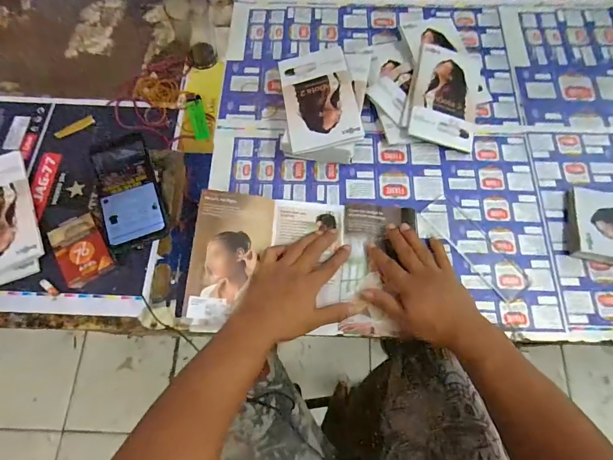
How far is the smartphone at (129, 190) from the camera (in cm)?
47.4
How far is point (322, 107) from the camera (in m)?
0.52
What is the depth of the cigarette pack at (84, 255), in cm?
47.9
